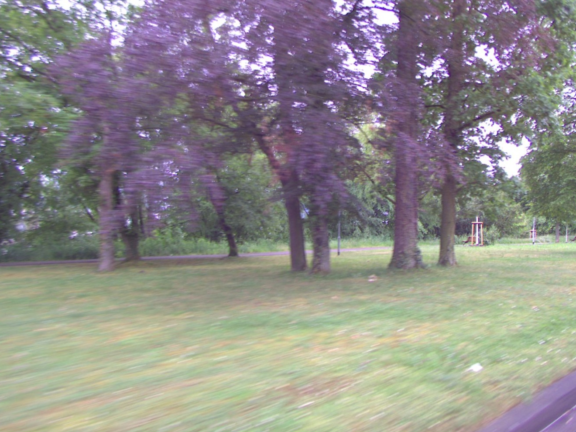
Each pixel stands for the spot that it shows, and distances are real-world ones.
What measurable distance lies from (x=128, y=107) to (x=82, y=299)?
15.4 ft

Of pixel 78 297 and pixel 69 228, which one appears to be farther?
pixel 69 228

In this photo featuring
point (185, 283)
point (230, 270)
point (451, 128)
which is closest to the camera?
point (185, 283)

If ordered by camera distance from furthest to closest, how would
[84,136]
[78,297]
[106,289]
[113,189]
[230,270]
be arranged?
[113,189], [230,270], [106,289], [78,297], [84,136]

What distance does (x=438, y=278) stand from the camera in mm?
9476

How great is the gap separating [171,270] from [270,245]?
41.7 feet

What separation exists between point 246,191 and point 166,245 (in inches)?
278

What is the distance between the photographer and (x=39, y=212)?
2344 cm

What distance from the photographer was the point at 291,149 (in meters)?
7.01

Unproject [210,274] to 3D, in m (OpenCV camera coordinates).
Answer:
(-2.38, 1.76, 13.72)

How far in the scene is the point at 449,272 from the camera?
11.1 m

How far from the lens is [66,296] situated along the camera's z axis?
9.46m

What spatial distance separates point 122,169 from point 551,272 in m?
10.2

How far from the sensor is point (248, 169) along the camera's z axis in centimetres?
1915

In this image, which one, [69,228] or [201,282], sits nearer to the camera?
[201,282]

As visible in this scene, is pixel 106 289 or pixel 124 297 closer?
pixel 124 297

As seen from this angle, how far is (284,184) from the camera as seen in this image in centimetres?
1311

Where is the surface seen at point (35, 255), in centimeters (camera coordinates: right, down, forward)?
(-1130, 171, 2016)

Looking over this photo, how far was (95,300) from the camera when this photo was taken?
29.1ft

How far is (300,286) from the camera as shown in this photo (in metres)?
9.66

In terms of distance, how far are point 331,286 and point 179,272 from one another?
6.27 m

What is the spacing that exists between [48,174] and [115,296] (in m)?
8.69

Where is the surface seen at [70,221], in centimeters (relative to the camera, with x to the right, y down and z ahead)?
(-1212, 27, 2499)
